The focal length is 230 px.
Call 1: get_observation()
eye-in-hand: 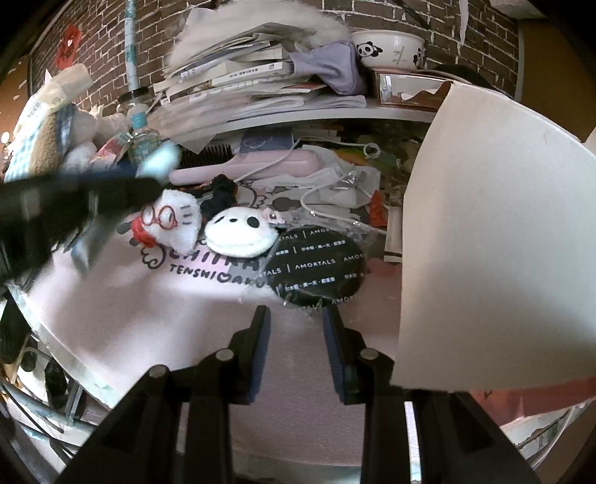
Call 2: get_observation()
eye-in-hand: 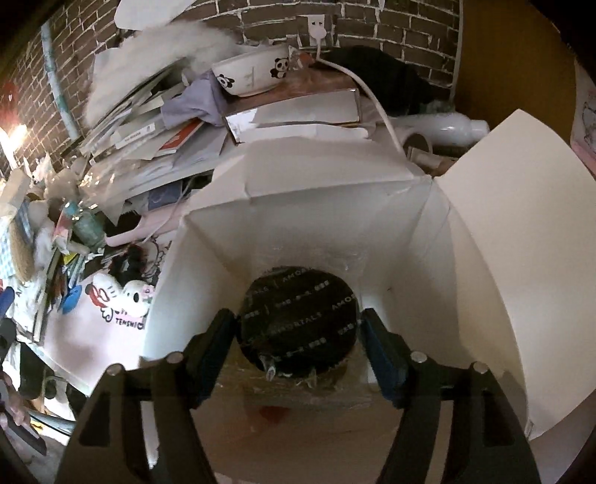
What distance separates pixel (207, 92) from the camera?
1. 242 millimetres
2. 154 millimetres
1

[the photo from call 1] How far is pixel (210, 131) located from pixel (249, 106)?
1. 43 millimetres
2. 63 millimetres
2

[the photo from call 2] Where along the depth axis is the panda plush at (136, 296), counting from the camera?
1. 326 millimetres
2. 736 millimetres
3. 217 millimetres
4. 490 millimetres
3

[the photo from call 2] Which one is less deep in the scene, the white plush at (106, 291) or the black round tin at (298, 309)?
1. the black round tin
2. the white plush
1

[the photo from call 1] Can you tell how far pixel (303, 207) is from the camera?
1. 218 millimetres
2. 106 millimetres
1

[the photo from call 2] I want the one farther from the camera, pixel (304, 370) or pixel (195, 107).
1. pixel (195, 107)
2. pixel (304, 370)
1

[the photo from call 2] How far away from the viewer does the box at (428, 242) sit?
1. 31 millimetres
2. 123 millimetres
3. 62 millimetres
2

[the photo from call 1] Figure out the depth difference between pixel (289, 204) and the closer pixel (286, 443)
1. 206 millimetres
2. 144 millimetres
2

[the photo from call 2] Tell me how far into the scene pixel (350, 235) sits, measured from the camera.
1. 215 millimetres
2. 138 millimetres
2

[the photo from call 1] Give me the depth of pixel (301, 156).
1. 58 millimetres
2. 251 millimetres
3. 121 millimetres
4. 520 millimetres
2

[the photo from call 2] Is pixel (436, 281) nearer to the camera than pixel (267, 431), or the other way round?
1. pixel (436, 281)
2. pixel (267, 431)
1

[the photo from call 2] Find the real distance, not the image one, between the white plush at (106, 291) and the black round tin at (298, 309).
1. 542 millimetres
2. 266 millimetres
2

